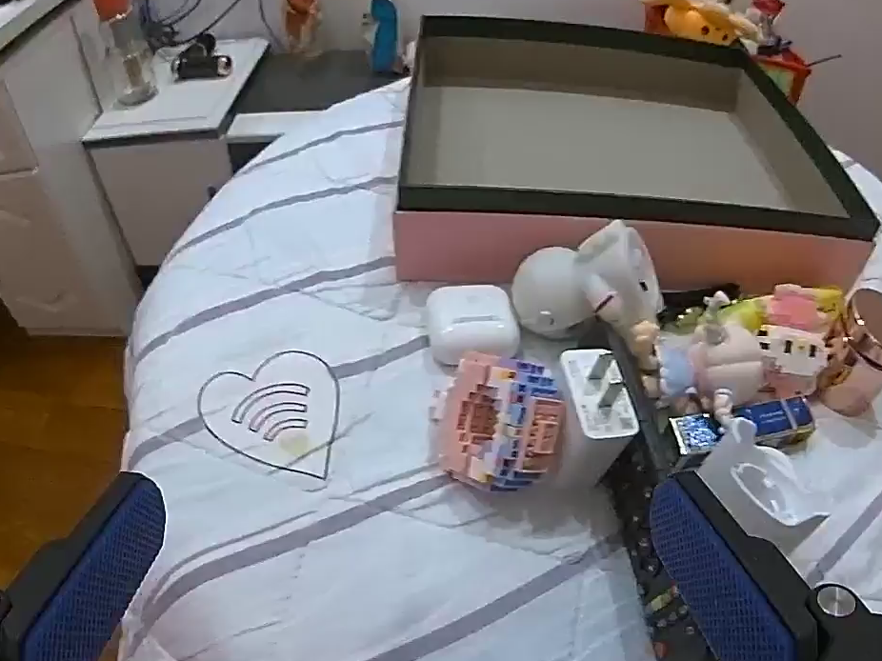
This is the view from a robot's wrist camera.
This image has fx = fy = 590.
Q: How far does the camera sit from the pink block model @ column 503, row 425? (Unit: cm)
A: Approximately 20.9cm.
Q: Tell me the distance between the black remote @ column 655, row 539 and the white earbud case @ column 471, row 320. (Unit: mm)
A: approx 175mm
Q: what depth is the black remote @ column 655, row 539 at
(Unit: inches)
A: About 4.0in from the camera.
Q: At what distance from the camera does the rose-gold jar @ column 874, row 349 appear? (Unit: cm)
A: About 21.2cm from the camera.
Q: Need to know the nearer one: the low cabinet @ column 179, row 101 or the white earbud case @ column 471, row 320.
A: Going with the white earbud case.
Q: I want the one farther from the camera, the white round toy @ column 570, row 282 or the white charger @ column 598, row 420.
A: the white round toy
